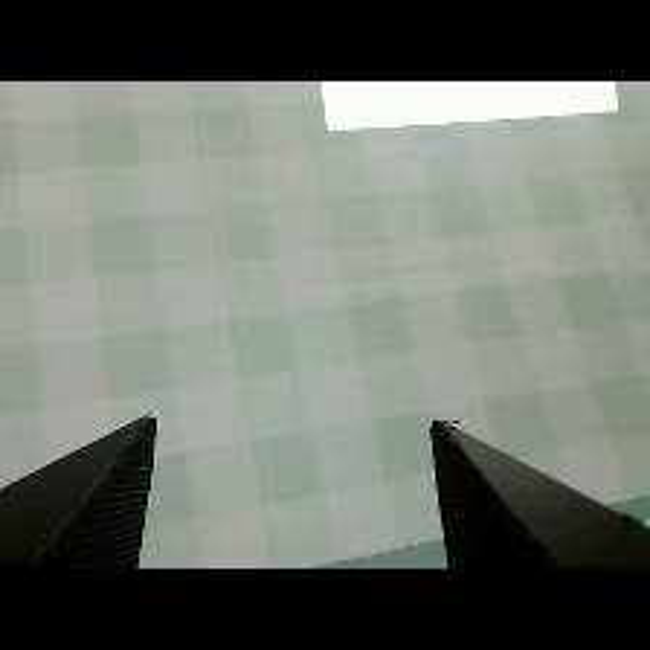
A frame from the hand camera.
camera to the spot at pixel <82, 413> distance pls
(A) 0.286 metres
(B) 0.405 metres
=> B
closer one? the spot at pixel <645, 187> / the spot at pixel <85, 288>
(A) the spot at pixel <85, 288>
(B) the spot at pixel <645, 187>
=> A
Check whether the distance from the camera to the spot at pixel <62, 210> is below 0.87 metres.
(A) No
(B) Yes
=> B
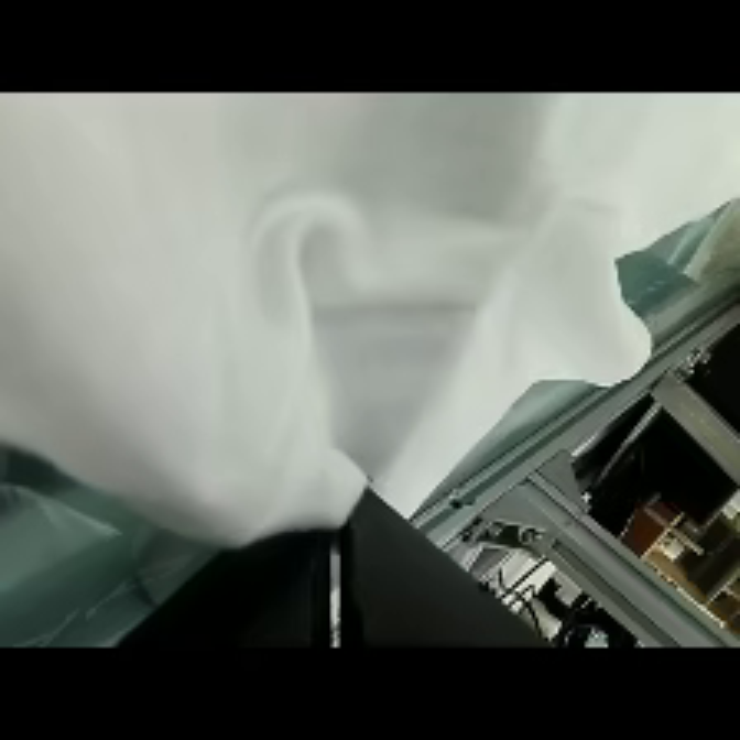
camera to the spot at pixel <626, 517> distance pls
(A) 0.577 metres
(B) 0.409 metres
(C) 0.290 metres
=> A
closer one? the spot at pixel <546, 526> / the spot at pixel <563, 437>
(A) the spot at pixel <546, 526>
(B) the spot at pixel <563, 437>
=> A
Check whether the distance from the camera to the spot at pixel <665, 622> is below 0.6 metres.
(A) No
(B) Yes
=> B
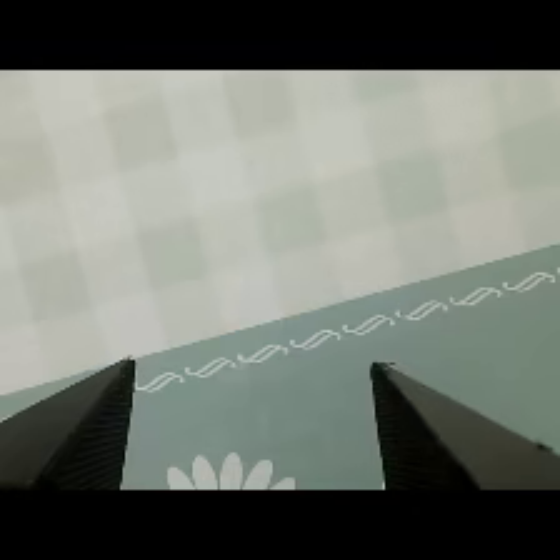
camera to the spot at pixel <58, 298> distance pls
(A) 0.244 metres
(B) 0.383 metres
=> B
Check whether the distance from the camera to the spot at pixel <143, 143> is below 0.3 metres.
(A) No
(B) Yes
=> A
